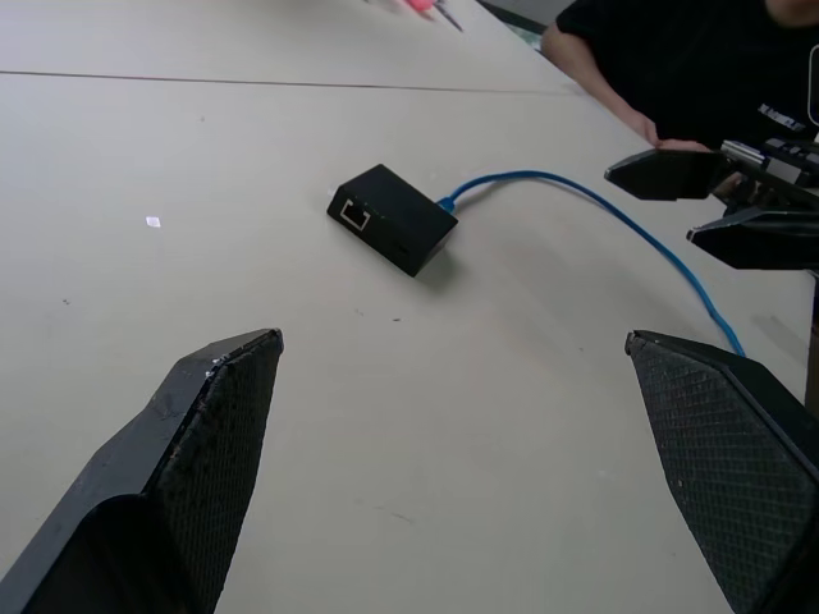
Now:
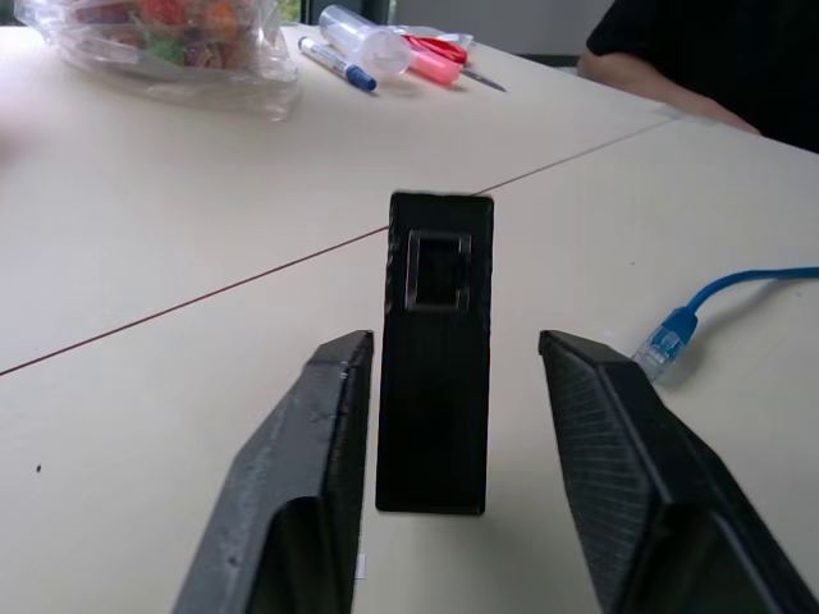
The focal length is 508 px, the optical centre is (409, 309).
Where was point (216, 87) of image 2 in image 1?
out of view
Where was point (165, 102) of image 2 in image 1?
out of view
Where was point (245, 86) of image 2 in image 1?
out of view
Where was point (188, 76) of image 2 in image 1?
out of view
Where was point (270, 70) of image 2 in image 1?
out of view
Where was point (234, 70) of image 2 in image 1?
out of view
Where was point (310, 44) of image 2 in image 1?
out of view
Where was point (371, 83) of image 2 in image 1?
out of view
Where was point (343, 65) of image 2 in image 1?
out of view
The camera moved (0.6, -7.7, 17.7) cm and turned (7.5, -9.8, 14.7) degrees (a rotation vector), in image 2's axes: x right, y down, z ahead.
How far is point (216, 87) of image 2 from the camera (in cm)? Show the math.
In image 1: out of view, so can't triangulate
Estimated depth ≈ 30.6 cm
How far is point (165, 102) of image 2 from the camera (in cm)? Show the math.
In image 1: out of view, so can't triangulate
Estimated depth ≈ 28.9 cm
